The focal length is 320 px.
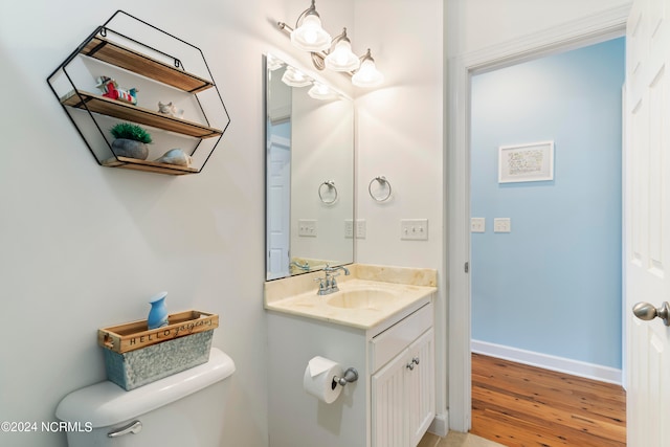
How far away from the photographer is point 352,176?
6.70ft

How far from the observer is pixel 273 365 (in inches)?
56.1

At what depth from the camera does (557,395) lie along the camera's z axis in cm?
215

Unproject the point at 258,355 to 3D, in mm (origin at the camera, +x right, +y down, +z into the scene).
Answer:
(-334, 573, 1400)

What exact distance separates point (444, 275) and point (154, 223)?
142cm

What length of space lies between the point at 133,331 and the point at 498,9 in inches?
87.5

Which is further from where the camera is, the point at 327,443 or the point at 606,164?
the point at 606,164

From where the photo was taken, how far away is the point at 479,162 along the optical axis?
111 inches

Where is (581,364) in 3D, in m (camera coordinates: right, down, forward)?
(1.84, 1.06, 2.41)

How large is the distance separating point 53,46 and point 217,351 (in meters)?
1.03

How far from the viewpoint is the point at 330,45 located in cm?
162

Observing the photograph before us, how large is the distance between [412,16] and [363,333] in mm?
1774

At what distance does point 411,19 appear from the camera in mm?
1866

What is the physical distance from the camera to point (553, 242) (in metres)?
2.51

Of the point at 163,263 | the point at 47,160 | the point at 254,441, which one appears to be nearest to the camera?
the point at 47,160

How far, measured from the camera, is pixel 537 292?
2584 millimetres

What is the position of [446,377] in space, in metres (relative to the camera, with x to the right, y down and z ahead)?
(0.63, 0.87, 1.82)

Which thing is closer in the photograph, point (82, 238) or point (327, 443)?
point (82, 238)

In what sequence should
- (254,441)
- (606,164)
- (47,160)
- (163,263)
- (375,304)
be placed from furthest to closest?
(606,164), (375,304), (254,441), (163,263), (47,160)

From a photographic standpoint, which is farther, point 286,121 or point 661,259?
point 286,121

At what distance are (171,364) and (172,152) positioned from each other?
25.6 inches

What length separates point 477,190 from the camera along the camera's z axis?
111 inches

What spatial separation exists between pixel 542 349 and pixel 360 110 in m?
2.33
